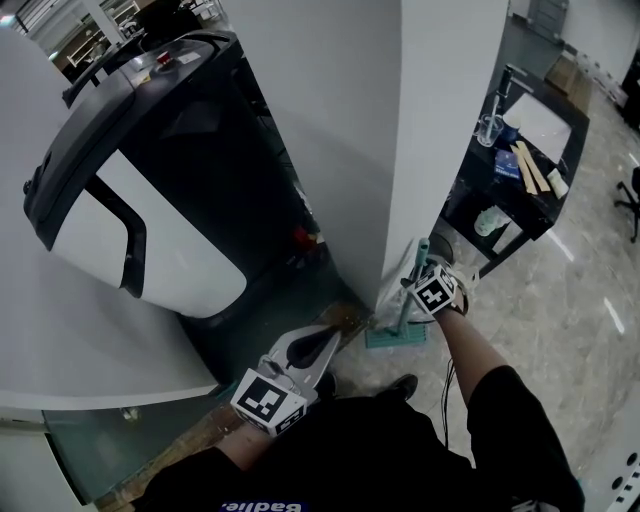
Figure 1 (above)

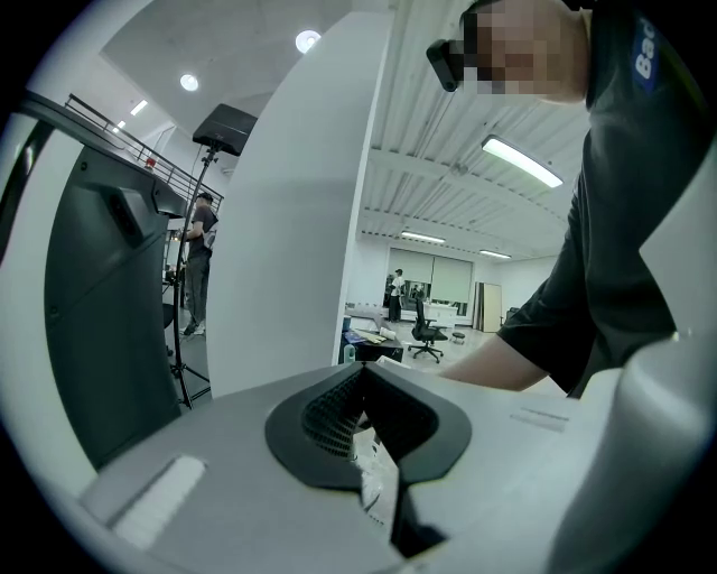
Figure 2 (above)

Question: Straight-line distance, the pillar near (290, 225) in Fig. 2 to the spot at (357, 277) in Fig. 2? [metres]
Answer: 4.99 m

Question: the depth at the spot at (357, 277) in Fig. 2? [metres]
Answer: 5.23 m

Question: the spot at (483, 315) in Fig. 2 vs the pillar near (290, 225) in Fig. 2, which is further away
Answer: The spot at (483, 315) in Fig. 2

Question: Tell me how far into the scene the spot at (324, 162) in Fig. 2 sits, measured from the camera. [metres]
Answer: 0.24 m

